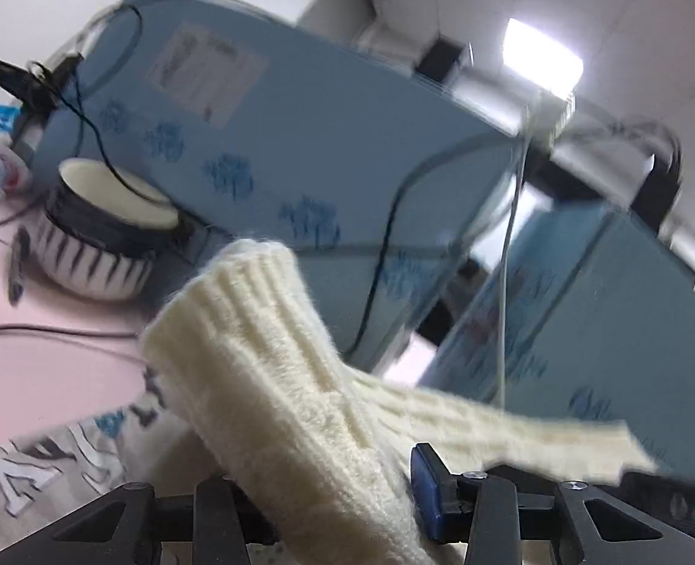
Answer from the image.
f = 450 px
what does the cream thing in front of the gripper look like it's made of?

It looks like a soft knitted fabric with a ribbed edge.

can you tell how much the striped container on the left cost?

Can't tell its price from a photo.

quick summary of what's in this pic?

A tilted wrist-camera view of a cream knitted item by black gripper parts, with a striped container, loose cables, blue-grey panels and a bright light behind.

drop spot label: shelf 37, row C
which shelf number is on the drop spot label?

Shelf 37.

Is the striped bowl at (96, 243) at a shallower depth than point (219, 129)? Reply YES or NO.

YES.

